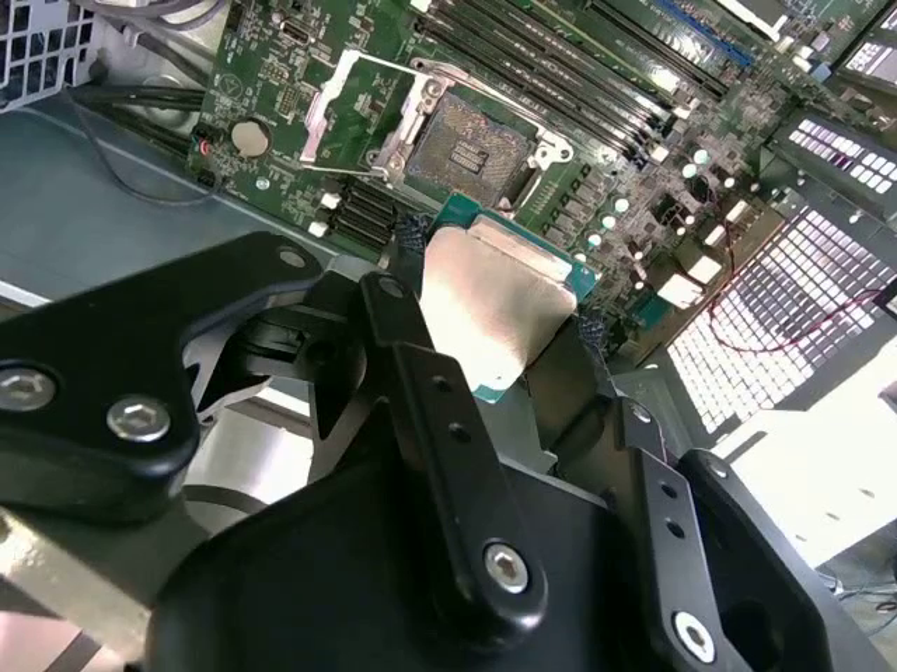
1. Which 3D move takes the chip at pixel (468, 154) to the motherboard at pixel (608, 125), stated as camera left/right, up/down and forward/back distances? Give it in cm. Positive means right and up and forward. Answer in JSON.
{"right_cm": 7.7, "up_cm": 1.3, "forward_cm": -1.1}
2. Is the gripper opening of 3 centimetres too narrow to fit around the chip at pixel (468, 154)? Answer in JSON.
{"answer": true}
